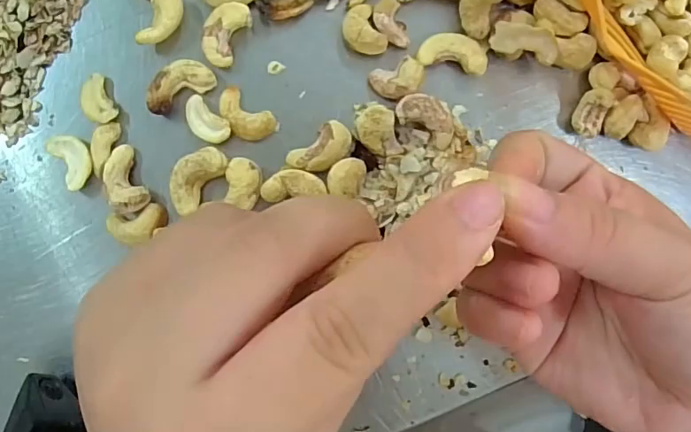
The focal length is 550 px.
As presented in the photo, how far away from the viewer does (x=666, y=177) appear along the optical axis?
0.223 metres

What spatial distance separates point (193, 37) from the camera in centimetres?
21.3

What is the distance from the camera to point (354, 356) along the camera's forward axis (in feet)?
0.318

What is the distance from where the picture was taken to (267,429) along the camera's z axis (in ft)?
0.306

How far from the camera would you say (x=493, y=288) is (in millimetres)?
128

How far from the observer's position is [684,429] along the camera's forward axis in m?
0.133

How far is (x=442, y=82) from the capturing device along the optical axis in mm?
216
